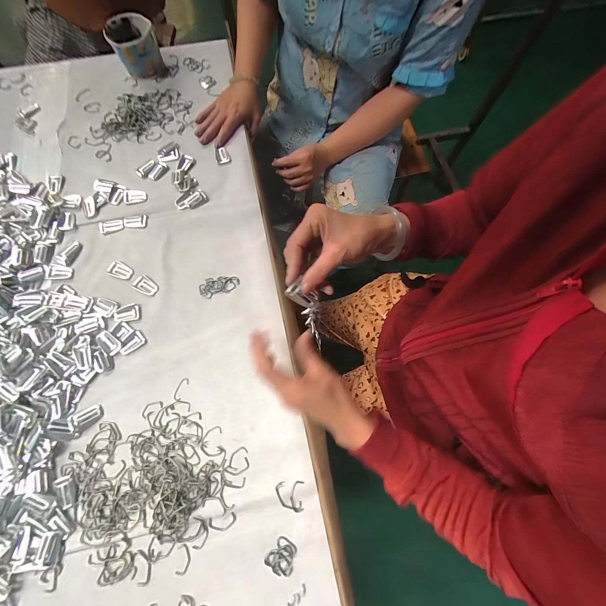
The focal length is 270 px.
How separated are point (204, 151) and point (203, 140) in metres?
0.020

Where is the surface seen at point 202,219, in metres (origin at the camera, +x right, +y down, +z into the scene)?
(-0.188, -0.156, 0.502)

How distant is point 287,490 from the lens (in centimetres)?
36.8

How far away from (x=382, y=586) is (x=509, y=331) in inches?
47.60

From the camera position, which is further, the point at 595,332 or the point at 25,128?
the point at 25,128

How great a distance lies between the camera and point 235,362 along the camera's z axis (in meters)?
0.432

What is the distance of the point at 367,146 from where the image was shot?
61.0cm

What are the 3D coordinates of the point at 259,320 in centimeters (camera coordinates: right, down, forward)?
(-7.4, 3.0, 45.0)

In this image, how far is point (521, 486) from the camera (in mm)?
268

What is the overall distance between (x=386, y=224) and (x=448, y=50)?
0.406 metres

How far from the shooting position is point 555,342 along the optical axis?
0.498 ft

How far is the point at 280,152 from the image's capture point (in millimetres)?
691

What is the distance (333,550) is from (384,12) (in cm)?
78.2

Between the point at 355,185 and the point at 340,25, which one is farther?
the point at 355,185

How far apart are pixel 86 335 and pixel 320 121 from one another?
25.55 inches

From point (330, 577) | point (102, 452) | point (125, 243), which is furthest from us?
point (125, 243)

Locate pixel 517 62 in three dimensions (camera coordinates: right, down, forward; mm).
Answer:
(806, -900, 1006)

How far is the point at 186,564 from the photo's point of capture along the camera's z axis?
0.347m

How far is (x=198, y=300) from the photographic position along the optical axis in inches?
17.83

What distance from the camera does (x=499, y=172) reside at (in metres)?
0.292

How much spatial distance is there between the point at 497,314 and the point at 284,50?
25.17 inches

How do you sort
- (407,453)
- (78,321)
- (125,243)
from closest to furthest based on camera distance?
(407,453) → (78,321) → (125,243)

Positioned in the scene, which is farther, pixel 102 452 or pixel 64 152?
pixel 64 152
